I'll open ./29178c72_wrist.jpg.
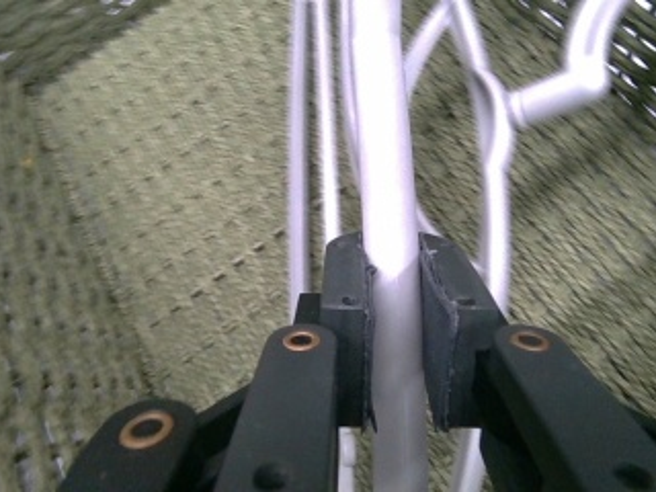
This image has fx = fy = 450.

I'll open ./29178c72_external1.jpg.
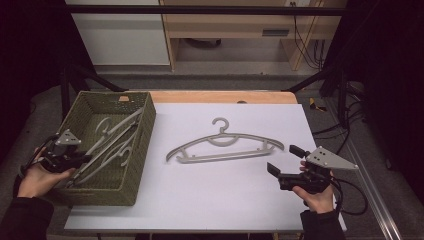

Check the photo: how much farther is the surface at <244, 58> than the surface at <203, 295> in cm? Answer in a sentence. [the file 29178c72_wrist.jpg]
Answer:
The gap is 3.5 cm.
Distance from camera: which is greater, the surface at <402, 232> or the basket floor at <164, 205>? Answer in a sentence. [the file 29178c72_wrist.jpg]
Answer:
The more distant is the basket floor at <164, 205>.
